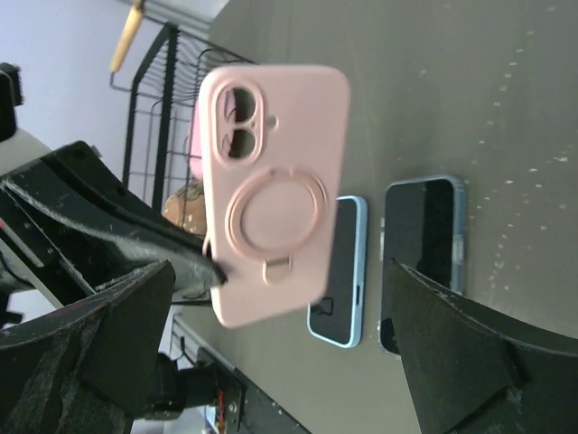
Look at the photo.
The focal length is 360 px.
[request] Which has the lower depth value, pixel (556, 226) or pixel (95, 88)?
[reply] pixel (556, 226)
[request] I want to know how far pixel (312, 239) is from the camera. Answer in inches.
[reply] Looks like 8.1 inches.
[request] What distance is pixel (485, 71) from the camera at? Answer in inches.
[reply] About 10.4 inches.
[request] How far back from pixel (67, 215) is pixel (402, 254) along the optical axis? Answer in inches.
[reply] It's 4.6 inches deeper.
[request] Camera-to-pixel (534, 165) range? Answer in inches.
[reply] It's about 9.0 inches away.
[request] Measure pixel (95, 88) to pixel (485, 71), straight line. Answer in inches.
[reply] 30.8 inches or so.
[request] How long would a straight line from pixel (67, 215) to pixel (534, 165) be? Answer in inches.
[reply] Roughly 11.2 inches in a straight line.
